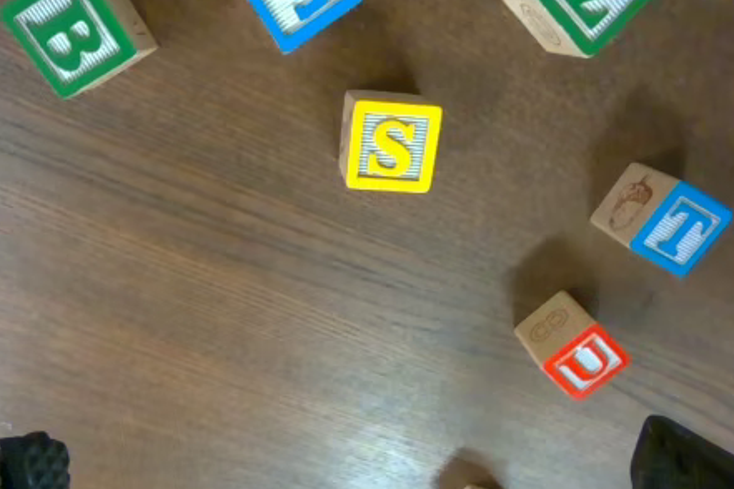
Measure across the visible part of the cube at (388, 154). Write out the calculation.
Real size ≈ 3.2 cm
Edges: (386, 189), (394, 93)
Size in the image = √((394 - 386)² + (189 - 93)²) = 96 px
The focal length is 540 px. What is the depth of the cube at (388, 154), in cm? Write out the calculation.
Distance = focal length × real size / size in the image = 540 × 3.2 / 96 = 18.0 cm
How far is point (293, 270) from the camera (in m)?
0.235
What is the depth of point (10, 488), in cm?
7.6
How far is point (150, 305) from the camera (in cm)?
23.7
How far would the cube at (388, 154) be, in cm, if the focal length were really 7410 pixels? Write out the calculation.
Distance = focal length × real size / size in the image = 7410 × 3.2 / 96 = 247.0 cm
